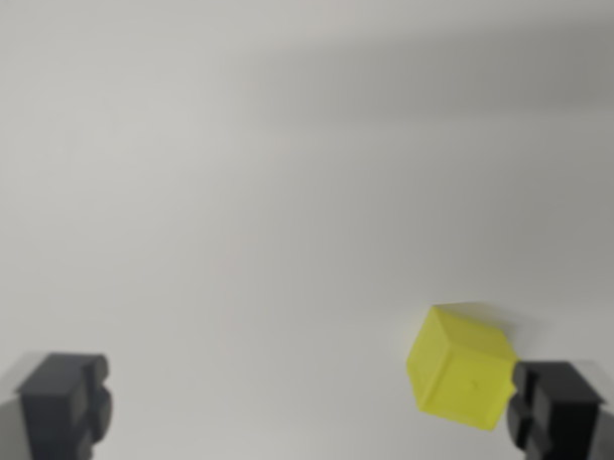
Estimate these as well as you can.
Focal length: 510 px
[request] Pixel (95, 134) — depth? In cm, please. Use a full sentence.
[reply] Relative to the camera, pixel (95, 134) sits at a depth of 34.7 centimetres.
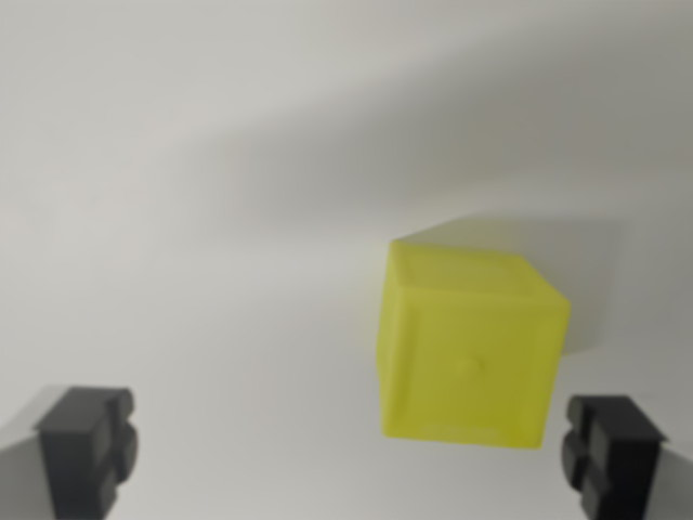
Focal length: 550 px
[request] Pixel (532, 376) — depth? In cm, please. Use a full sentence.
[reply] Relative to the camera, pixel (532, 376) sits at a depth of 17.3 centimetres.
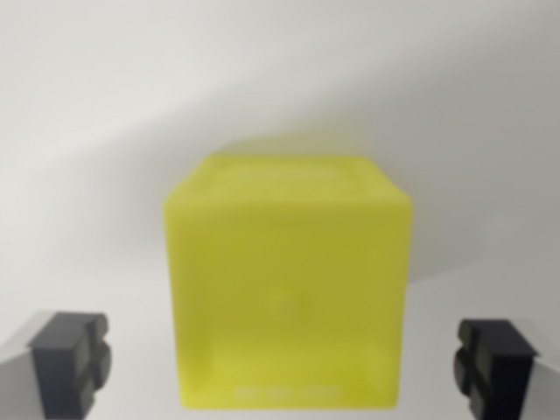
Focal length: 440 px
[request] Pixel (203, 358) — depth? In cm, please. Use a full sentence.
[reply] Relative to the camera, pixel (203, 358) sits at a depth of 10.2 centimetres.
